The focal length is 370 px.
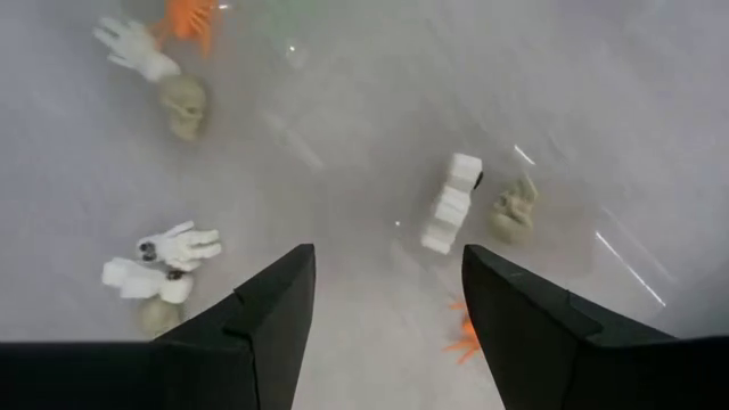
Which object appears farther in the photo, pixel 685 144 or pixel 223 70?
pixel 223 70

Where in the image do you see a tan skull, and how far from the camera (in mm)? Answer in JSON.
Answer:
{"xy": [515, 211], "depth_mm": 131}

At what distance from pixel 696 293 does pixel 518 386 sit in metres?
0.096

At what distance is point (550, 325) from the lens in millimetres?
67

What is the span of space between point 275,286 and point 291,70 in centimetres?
9.5

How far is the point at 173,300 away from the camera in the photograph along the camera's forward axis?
0.517 feet

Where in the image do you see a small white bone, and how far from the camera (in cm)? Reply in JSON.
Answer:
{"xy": [452, 205], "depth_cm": 13.8}

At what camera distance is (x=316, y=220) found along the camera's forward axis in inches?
5.88

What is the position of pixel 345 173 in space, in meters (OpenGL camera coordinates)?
(-0.006, 0.011, -0.144)

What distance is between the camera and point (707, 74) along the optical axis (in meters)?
0.117

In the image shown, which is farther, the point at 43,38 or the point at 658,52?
the point at 43,38

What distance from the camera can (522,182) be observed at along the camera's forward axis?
5.19 inches

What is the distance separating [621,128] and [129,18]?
19.3 cm

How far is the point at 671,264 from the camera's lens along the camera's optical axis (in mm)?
127

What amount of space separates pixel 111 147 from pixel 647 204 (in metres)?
0.214

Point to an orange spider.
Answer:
(467, 333)

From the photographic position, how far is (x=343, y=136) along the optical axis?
0.467ft

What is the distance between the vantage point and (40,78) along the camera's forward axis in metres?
0.164

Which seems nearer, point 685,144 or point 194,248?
point 685,144

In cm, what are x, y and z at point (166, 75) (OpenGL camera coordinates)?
(-7.7, 5.0, -14.5)
